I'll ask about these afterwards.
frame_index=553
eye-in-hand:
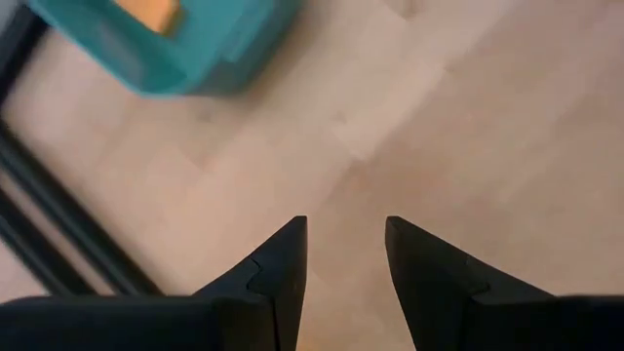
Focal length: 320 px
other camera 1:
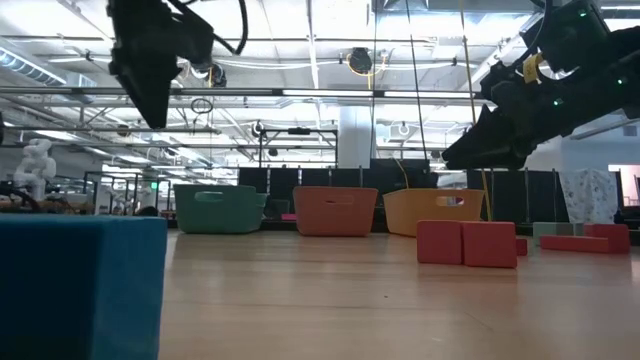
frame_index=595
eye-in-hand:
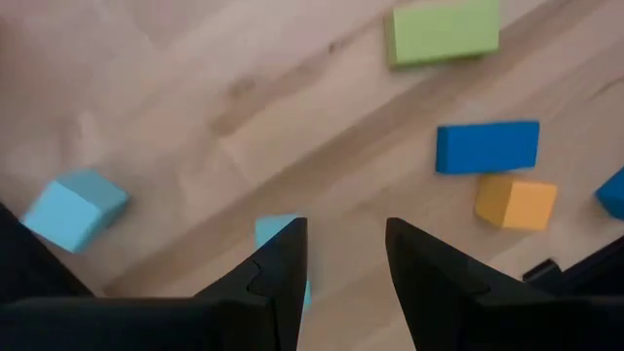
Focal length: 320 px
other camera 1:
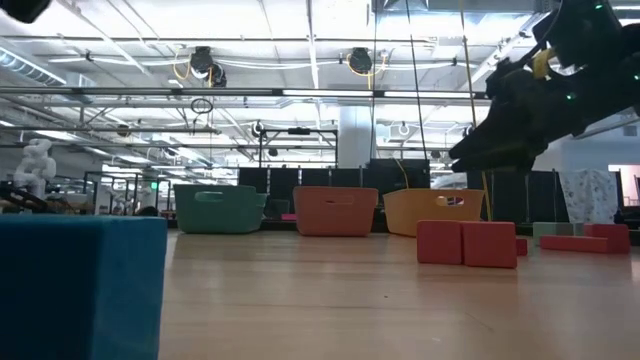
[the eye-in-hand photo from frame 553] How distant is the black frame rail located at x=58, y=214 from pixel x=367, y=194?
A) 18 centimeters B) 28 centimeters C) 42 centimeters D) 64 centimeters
B

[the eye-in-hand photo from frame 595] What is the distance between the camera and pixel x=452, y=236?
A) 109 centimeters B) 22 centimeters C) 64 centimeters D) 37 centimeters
B

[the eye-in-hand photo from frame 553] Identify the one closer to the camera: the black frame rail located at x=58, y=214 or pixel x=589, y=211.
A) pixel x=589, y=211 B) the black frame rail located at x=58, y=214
A

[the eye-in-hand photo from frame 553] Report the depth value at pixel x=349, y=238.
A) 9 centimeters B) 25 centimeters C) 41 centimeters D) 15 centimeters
B

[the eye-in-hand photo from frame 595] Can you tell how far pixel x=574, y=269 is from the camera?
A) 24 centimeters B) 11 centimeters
A

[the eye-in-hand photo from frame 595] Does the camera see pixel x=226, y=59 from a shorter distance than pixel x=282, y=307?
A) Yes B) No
B

